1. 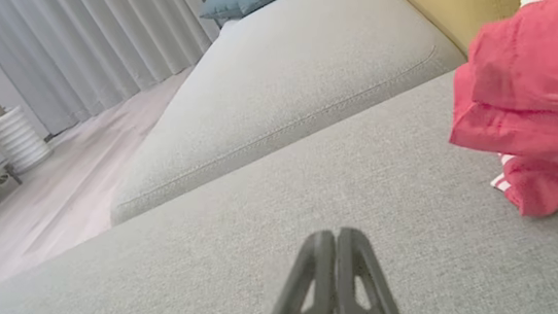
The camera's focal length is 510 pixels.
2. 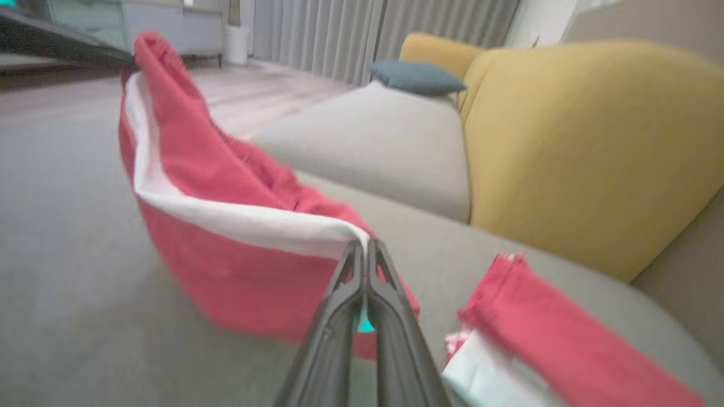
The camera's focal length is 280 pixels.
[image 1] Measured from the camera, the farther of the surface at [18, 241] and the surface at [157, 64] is the surface at [157, 64].
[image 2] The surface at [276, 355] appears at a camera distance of 0.20 m.
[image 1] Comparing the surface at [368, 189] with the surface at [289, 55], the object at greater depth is the surface at [289, 55].
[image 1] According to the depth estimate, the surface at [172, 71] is 4.09 m from the camera.
